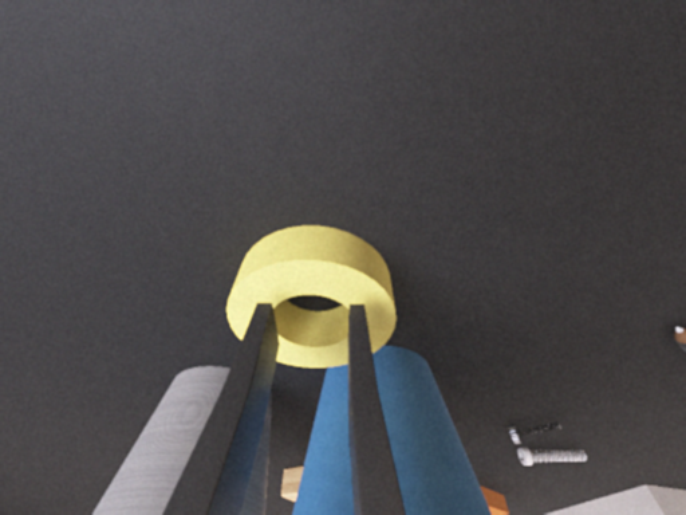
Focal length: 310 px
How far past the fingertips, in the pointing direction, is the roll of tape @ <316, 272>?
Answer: 7 mm
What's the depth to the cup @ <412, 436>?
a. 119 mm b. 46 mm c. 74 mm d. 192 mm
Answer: a
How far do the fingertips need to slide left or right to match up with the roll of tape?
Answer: 2 mm right
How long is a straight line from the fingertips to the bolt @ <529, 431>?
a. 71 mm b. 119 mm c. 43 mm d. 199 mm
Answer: d
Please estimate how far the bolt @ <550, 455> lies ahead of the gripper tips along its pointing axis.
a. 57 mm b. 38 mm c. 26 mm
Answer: c
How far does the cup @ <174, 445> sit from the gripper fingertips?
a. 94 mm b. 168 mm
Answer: a
